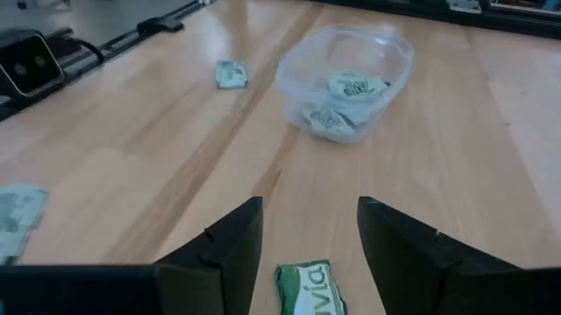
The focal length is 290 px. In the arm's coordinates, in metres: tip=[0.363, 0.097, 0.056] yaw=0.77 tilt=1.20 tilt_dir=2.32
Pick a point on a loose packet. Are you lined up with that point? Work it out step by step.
Loose packet: at (306, 289)
Spot straight below the gripper: (297, 274)
Error right in the picture ≈ 0.005 m
Error up in the picture ≈ -0.008 m
Picture right, in the arm's axes = (cos(yaw), sin(yaw)) = (cos(0.77), sin(0.77)) = (0.718, 0.696)
Picture up, in the arm's axes = (-sin(yaw), cos(yaw)) = (-0.696, 0.718)
Move = error right × picture right + error up × picture up = 0.005 × (0.718, 0.696) + (-0.008) × (-0.696, 0.718) = (0.009, -0.002) m
Target = tip + move = (0.363, 0.097) + (0.009, -0.002) = (0.372, 0.095) m
Distance to move = √(0.009² + (-0.002)²) = 0.009 m
Lined up (within 0.02 m)? 0.009 < 0.02, so yes
